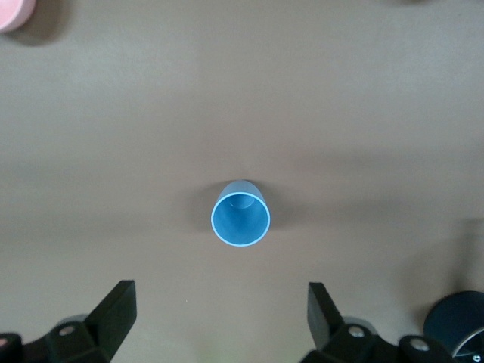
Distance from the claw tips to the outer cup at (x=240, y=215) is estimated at 31 cm.
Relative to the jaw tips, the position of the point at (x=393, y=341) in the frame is lower.
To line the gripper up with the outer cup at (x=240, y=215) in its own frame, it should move 1 cm to the right and 3 cm down.
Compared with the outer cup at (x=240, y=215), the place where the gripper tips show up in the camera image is lower.
